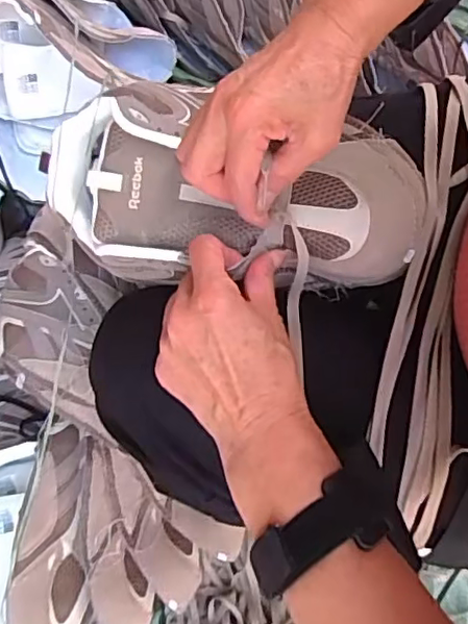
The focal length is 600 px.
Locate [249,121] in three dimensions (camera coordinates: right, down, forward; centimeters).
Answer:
(0.9, -10.8, 32.6)

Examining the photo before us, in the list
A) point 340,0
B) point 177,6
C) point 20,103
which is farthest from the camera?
point 177,6

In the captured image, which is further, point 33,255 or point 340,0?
point 33,255

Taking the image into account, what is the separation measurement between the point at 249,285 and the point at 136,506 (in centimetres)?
29.2

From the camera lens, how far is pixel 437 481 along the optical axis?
0.388 metres

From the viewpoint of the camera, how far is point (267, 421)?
0.332 meters

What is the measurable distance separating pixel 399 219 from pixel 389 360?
90 millimetres

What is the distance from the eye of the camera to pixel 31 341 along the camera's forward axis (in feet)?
1.750

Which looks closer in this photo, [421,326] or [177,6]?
[421,326]

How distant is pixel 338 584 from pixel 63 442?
1.164 ft

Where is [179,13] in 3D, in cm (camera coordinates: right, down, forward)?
(-6.9, -38.0, 70.8)

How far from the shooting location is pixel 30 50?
1.898 ft

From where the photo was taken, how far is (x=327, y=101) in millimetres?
324

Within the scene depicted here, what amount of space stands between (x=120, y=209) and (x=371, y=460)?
0.219 meters

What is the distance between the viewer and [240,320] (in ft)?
1.124

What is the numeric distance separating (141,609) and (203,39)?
0.621 meters

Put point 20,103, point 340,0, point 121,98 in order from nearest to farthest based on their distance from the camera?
point 340,0, point 121,98, point 20,103

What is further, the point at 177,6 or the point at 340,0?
the point at 177,6

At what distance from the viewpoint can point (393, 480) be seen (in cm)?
38.1

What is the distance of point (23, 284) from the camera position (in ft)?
1.759

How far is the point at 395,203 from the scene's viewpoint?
15.06 inches

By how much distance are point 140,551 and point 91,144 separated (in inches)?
14.31

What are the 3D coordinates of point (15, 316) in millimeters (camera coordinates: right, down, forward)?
(-191, 0, 534)
